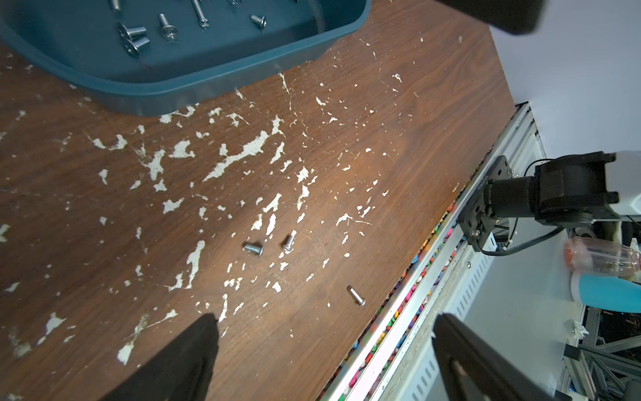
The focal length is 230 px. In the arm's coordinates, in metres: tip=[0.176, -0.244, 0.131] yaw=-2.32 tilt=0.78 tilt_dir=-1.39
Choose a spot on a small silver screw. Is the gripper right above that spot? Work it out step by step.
Small silver screw: at (259, 20)
Spot straight below the gripper: (253, 275)
Offset right in the picture: about -0.007 m, ignoring height (the point only appears right of the landing spot because of the viewpoint)
Offset up in the picture: about 0.216 m
Picture right, in the arm's axes = (cos(yaw), sin(yaw)) = (cos(-2.32), sin(-2.32)) = (-0.681, -0.732)
Picture up, in the arm's axes = (-sin(yaw), cos(yaw)) = (0.732, -0.681)
Move = offset right * picture right + offset up * picture up = -0.007 * (-0.681, -0.732) + 0.216 * (0.732, -0.681) = (0.163, -0.142) m
Goal = tip + move = (0.176, -0.244) + (0.163, -0.142) = (0.339, -0.386) m
Length of the move = sqrt(0.163^2 + (-0.142)^2) = 0.216 m
Lined up (within 0.02 m)? 0.216 >= 0.02, so no
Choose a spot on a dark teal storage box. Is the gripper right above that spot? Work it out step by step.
Dark teal storage box: at (63, 34)
Spot straight below the gripper: (253, 275)
Offset right in the picture: about -0.128 m
Offset up in the picture: about 0.154 m
Picture right, in the arm's axes = (cos(yaw), sin(yaw)) = (cos(-2.32), sin(-2.32)) = (-0.681, -0.732)
Picture up, in the arm's axes = (-sin(yaw), cos(yaw)) = (0.732, -0.681)
Move = offset right * picture right + offset up * picture up = -0.128 * (-0.681, -0.732) + 0.154 * (0.732, -0.681) = (0.200, -0.011) m
Goal = tip + move = (0.176, -0.244) + (0.200, -0.011) = (0.376, -0.255) m
Length of the move = sqrt(0.200^2 + (-0.011)^2) = 0.200 m
Lined up (within 0.02 m)? 0.200 >= 0.02, so no
